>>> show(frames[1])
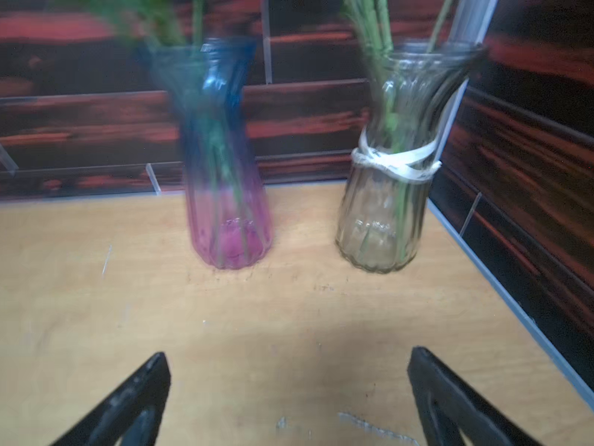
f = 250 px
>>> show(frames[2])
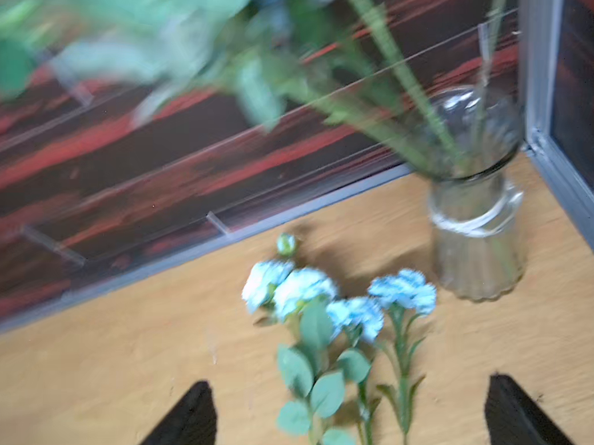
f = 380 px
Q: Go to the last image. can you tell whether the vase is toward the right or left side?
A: right
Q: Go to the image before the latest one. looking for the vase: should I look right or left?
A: right
